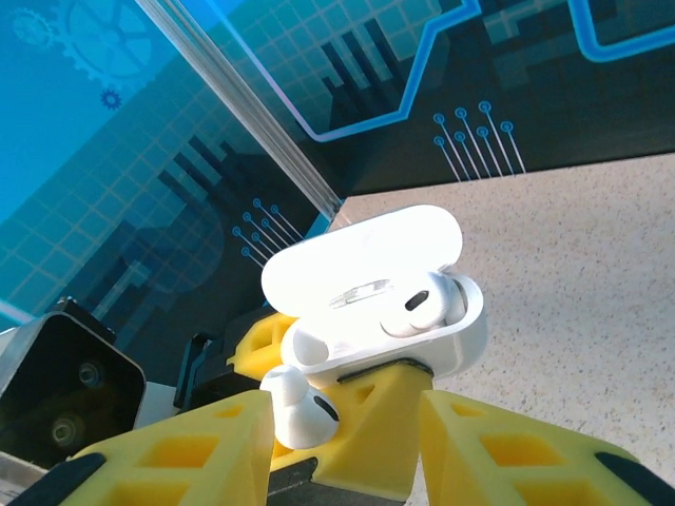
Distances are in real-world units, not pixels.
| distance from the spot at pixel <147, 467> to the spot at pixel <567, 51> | 57 centimeters |
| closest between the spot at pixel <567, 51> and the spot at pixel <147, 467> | The spot at pixel <147, 467> |
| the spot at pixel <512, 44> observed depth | 49 centimeters |
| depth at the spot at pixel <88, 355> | 12 centimeters |
